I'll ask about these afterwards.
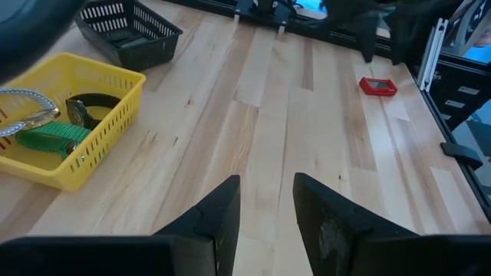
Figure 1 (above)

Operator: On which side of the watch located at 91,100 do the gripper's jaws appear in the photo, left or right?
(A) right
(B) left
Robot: A
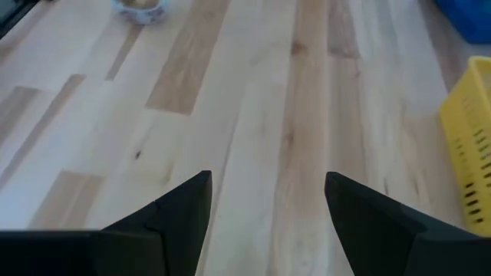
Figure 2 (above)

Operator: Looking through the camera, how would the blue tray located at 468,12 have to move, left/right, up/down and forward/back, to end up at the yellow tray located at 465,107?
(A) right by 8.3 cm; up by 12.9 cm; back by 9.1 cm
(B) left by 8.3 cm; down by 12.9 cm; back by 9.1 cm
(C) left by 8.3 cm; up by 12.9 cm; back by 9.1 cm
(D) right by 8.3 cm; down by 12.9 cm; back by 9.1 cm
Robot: B
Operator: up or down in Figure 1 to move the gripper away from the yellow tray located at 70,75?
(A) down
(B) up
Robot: A
